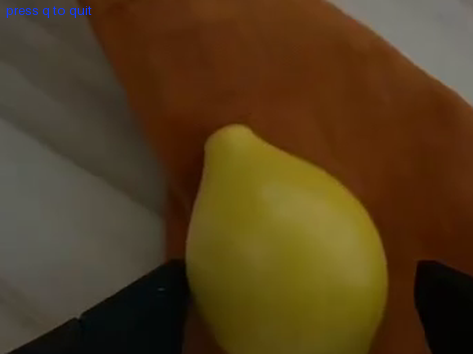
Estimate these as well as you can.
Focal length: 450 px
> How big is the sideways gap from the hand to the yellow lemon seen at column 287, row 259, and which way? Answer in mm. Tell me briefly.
My estimate is 5 millimetres left.
